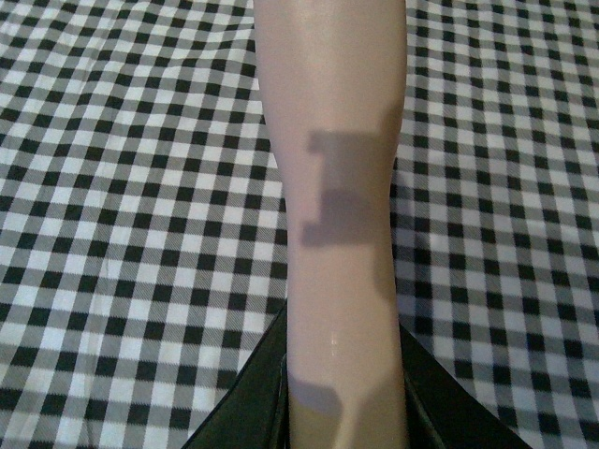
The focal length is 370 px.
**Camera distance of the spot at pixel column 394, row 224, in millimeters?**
224 millimeters

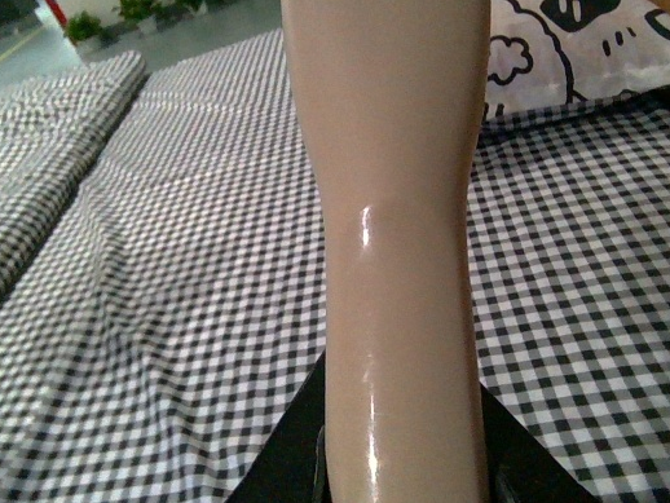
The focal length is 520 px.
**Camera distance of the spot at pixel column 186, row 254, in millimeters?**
751 millimeters

